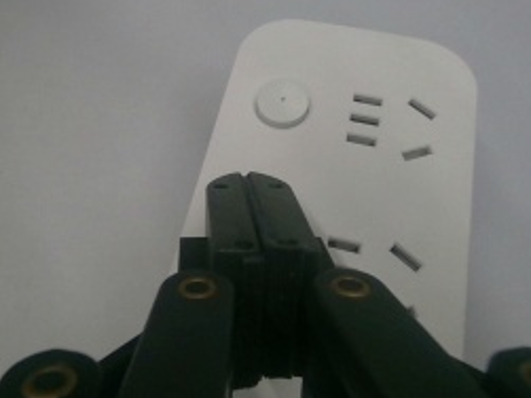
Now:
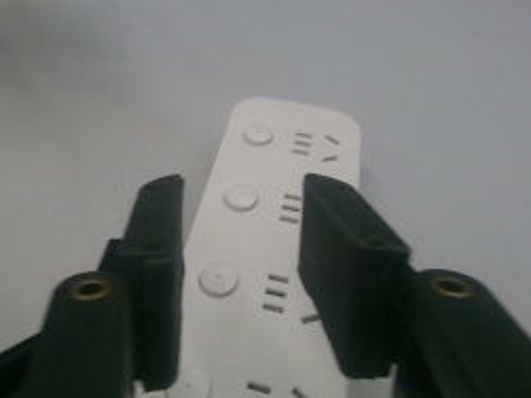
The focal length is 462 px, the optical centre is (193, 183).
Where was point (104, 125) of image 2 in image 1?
[46, 63]
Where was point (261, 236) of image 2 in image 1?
hidden
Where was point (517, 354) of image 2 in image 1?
on the gripper
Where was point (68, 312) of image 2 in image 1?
on the gripper
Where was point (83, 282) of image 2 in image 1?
on the gripper
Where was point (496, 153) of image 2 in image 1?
out of view
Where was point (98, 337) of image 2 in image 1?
on the gripper
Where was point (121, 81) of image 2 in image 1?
out of view
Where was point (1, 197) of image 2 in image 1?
out of view
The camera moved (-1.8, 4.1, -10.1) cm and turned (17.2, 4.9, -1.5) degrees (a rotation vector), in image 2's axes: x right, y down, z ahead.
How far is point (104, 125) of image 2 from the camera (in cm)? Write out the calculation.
Match in image 1: (46, 63)
Lens distortion: small
With the camera's turn undone = (46, 63) rotated by (-17.2, -4.9, 1.5) degrees = (8, 199)
Shift in x = 8 - 104 = -96 px
Pixels from centre = 8 - 193 = -185 px
Depth = (focal length * move right - pixels from centre * move ahead) / shift = (462 * (-1.8) - (-185) * (-10.1)) / (-96) = (-831.6 - 1868.5) / (-96) = -2700.1 / (-96) = 28.1 cm
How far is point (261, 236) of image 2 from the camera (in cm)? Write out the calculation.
Match in image 1: hidden, so can't triangulate
Estimated depth ≈ 19.1 cm
